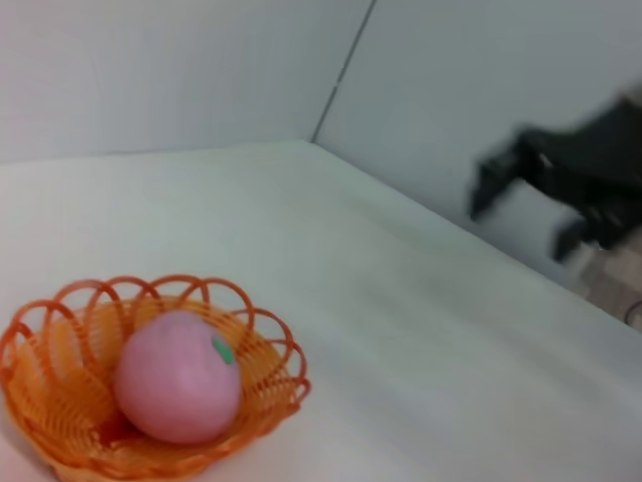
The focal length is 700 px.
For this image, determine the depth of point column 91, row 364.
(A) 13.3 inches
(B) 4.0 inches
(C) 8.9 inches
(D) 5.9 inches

(A) 13.3 inches

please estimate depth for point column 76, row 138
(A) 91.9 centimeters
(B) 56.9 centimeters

(B) 56.9 centimeters

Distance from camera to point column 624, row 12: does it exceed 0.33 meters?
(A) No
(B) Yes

(B) Yes

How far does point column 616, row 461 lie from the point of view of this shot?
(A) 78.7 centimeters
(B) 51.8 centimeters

(B) 51.8 centimeters

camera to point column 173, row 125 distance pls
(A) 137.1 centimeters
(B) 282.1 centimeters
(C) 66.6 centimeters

(C) 66.6 centimeters

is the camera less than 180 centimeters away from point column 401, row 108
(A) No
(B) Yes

(B) Yes

